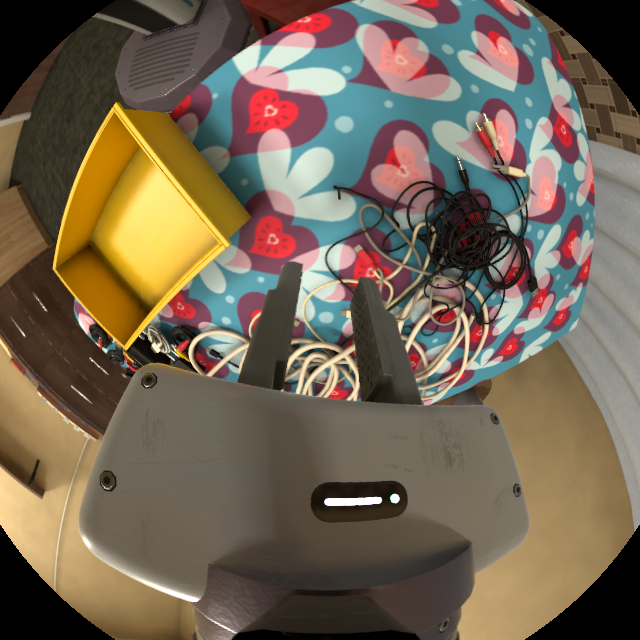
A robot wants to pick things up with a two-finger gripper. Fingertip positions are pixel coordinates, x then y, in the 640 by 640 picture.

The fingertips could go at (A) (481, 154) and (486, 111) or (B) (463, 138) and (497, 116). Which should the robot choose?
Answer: B

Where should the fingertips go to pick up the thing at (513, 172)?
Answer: [[498, 189], [500, 121]]

